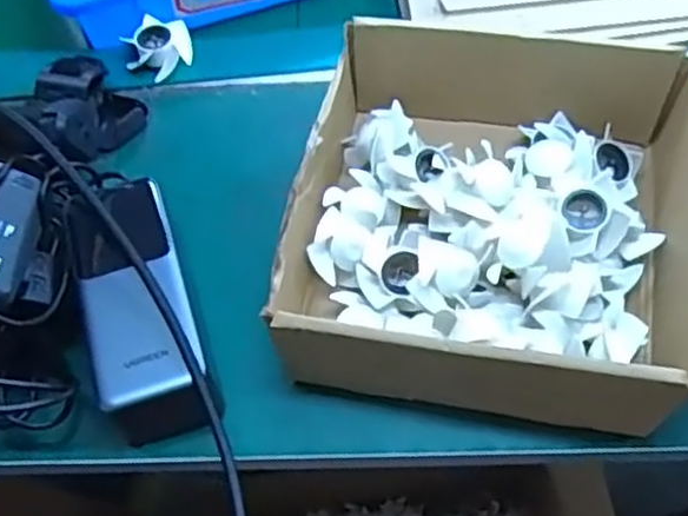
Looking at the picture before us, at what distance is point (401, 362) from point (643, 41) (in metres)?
0.253

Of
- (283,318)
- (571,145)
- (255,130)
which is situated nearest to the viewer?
(283,318)

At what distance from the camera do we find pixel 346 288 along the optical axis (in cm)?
42.5

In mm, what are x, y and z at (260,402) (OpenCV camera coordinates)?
(-45, 78, 417)

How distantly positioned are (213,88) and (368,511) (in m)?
0.672

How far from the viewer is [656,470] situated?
105.5cm

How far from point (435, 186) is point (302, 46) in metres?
0.194

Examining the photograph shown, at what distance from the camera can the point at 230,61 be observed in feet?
1.784

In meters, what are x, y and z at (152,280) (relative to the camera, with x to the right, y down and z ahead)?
(-0.094, 0.012, 0.384)

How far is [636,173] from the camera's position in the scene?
45.1 centimetres

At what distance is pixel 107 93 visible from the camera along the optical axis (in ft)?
1.673

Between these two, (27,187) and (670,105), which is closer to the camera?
(27,187)

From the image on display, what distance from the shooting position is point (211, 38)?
0.539 m

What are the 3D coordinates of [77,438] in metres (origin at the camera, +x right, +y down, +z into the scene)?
(-0.138, 0.093, 0.398)

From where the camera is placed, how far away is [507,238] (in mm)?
389

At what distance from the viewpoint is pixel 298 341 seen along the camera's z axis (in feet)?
1.296

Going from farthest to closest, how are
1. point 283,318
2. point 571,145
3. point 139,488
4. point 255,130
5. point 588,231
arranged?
point 139,488 → point 255,130 → point 571,145 → point 588,231 → point 283,318

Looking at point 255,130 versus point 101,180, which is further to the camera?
point 255,130

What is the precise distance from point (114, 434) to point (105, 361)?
0.060 meters

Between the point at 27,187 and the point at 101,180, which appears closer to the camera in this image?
the point at 27,187

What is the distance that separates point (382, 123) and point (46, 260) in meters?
0.201

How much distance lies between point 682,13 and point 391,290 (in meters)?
0.268

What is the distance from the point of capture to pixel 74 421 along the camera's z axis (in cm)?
39.9
